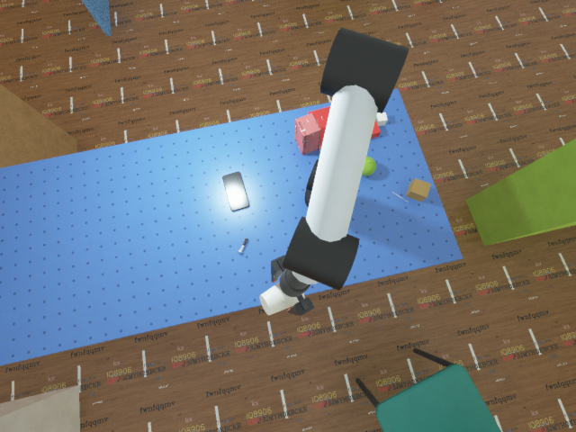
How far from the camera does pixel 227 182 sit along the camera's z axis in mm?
1079

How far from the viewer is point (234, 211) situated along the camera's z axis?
1053 mm

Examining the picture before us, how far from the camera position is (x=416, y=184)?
3.361ft

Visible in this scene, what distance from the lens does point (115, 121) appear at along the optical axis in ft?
7.040

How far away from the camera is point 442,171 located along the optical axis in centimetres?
201.1

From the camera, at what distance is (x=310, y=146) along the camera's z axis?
1.068 meters

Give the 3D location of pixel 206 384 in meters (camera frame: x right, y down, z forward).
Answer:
(-0.464, 0.962, 1.678)

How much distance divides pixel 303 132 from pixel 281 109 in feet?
4.194

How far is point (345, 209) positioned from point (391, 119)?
0.826 m

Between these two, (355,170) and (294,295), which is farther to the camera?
(294,295)

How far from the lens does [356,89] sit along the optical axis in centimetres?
44.5

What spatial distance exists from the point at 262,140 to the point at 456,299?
1524 mm

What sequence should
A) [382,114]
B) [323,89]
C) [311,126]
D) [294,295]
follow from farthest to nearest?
[382,114] → [311,126] → [294,295] → [323,89]

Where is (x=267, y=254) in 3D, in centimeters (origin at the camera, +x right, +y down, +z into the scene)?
(-7.0, 13.2, 101.5)

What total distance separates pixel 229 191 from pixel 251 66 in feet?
5.243

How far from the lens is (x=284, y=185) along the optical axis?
1.082m

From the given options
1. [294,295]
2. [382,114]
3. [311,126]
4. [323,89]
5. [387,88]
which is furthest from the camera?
[382,114]

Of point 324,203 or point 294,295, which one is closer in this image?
point 324,203

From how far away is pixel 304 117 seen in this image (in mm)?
1001

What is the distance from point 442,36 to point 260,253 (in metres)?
2.406

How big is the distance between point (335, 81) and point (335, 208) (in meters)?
0.196

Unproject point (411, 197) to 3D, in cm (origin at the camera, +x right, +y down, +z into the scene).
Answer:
(44.4, -6.6, 105.5)

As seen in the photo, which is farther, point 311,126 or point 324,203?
point 311,126
